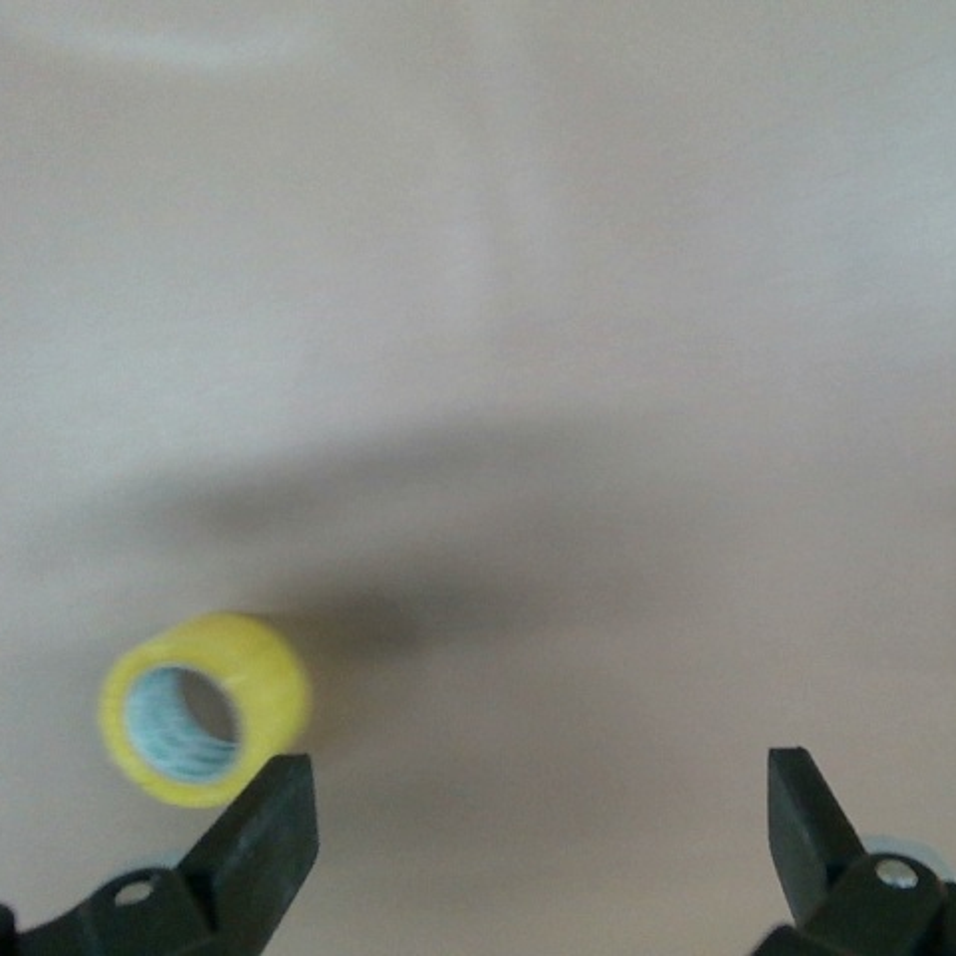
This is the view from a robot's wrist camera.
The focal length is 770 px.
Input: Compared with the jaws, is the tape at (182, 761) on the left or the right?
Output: left
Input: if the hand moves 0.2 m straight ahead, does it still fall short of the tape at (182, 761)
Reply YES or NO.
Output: YES
